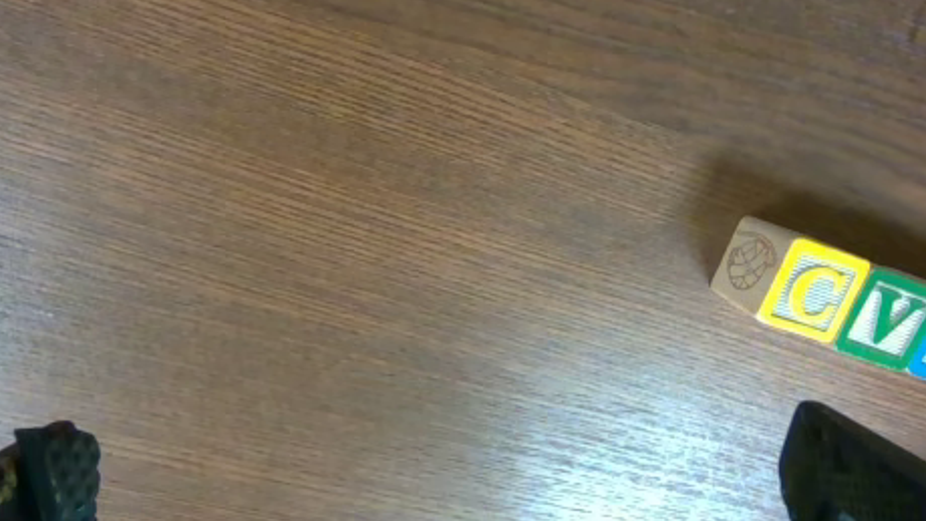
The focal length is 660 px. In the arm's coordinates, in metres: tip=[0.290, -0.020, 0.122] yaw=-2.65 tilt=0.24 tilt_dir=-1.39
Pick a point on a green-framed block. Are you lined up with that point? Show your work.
Green-framed block: pixel (898, 302)
Spot straight below the gripper: (387, 237)
Gap right in the image ≈ 0.165 m
Gap up in the image ≈ -0.016 m
Image right, in the arm's axes = (cos(yaw), sin(yaw)) = (cos(-2.65), sin(-2.65)) = (-0.882, -0.472)
Image up, in the arm's axes = (-sin(yaw), cos(yaw)) = (0.472, -0.882)
Move = gap right · image right + gap up · image up = 0.165 · (-0.882, -0.472) + (-0.016) · (0.472, -0.882) = (-0.153, -0.064) m
Target = tip + move = (0.290, -0.020) + (-0.153, -0.064) = (0.137, -0.084) m
Distance to move = √((-0.153)² + (-0.064)²) = 0.166 m
Lined up (within 0.02 m)? 0.166 ≥ 0.02, so no
